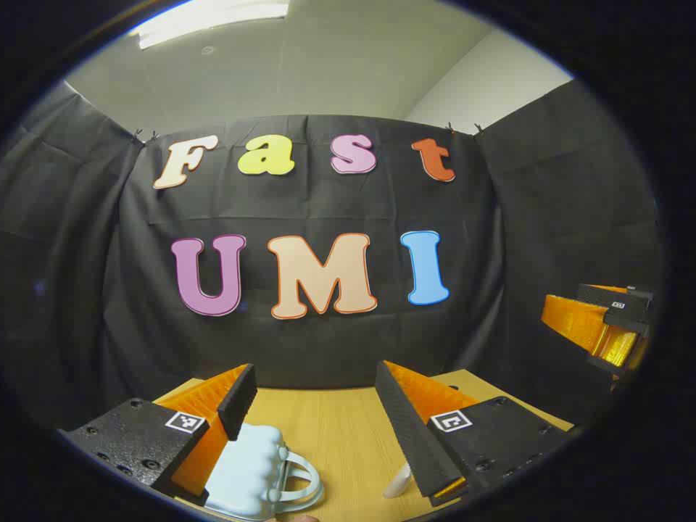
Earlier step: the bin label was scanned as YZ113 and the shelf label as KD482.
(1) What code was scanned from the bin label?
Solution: The bin label was scanned as YZ113.
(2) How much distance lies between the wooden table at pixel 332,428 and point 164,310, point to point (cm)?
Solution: 71.8 centimeters.
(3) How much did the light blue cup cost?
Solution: I can't tell the cup's price from a photo.
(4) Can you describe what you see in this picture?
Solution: I see my black and orange gripper jaws over a wooden table with a light blue, bumpy-sided cup on it, in front of a black cloth backdrop with colourful letters spelling "Fast UMI".
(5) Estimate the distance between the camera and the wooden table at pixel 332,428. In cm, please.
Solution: 43.8 centimeters.
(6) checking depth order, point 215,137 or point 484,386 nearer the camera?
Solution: Point 484,386.
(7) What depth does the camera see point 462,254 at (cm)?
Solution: 83.8 centimeters.
